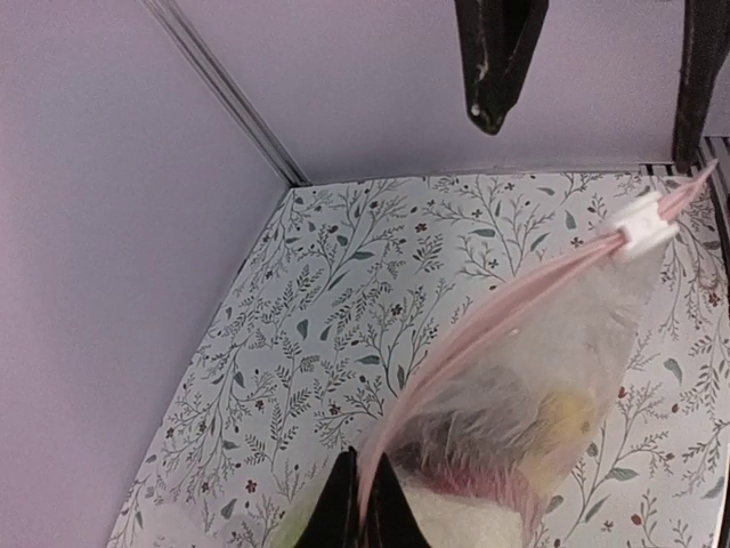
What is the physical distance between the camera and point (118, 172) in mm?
484

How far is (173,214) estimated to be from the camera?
22.48 inches

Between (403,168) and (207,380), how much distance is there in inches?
18.80

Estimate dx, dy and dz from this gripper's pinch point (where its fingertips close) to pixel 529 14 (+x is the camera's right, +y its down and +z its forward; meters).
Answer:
(0.054, -0.134, 0.005)

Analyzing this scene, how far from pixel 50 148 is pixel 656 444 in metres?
0.76

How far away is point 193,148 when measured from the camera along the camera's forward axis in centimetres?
59.1

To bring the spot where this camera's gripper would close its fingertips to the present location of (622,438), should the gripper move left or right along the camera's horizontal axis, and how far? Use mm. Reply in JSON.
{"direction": "right", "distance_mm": 227}

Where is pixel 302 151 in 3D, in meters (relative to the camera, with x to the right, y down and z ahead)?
(-0.112, -0.226, 0.718)

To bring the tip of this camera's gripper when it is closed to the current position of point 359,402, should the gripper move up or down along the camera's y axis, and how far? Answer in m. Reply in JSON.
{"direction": "down", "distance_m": 0.095}

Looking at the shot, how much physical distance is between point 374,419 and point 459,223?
0.884ft

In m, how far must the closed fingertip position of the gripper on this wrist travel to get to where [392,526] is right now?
0.03

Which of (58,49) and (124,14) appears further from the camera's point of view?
(124,14)

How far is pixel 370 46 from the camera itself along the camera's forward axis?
1.591ft

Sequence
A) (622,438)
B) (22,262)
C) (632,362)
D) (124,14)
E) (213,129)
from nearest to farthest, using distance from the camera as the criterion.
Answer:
1. (622,438)
2. (632,362)
3. (22,262)
4. (124,14)
5. (213,129)

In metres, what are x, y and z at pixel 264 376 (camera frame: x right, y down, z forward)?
(-0.130, 0.143, 0.495)

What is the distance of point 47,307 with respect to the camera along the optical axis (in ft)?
1.32

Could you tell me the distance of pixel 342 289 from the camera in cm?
52.3

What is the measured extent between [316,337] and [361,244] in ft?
0.49

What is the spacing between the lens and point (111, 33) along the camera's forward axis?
0.44m

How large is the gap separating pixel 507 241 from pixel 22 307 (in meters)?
0.63

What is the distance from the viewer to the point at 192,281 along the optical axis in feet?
1.98

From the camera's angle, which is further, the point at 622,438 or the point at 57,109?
the point at 57,109

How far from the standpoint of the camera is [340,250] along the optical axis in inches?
22.51

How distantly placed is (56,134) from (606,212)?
719 millimetres

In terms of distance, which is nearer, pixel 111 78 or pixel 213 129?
pixel 111 78

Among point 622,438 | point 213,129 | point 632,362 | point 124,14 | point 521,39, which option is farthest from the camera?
point 213,129

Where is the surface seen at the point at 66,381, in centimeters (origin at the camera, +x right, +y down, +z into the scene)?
(-41.3, 15.8, 42.2)
